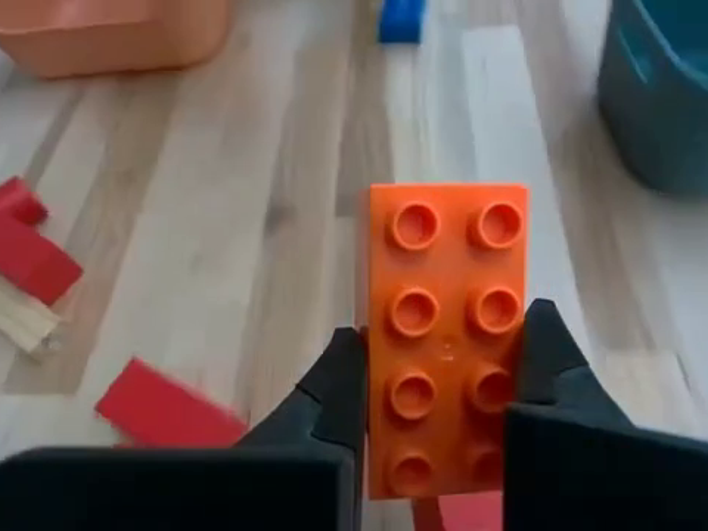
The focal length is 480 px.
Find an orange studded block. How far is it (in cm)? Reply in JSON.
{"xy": [446, 227], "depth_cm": 9.0}
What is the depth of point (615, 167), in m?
0.286
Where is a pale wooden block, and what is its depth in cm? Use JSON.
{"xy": [14, 310], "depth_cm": 27.1}
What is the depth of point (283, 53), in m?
0.393
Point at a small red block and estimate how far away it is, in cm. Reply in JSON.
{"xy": [33, 263], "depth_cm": 26.9}
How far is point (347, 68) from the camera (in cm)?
37.1
